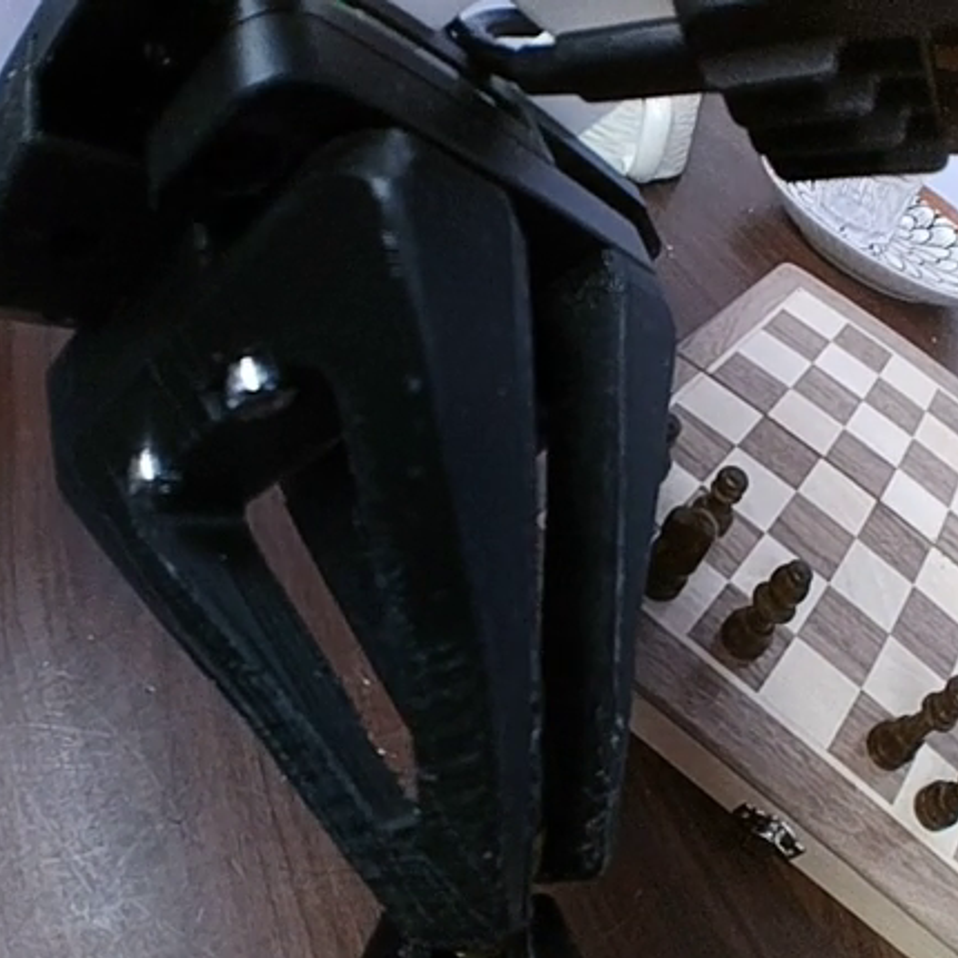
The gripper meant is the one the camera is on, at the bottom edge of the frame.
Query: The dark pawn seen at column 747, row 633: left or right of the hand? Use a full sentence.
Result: Relative to my fingers, the dark pawn seen at column 747, row 633 is on my right.
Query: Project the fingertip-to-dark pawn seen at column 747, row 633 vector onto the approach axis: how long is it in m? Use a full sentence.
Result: Measured along the approach axis, the fingertips are short of the dark pawn seen at column 747, row 633 by 0.132 m.
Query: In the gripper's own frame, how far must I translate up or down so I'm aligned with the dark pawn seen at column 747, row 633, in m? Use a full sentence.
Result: For the arm to point straight at the dark pawn seen at column 747, row 633, its up/down shift in the end effector's frame is 0.035 m down.
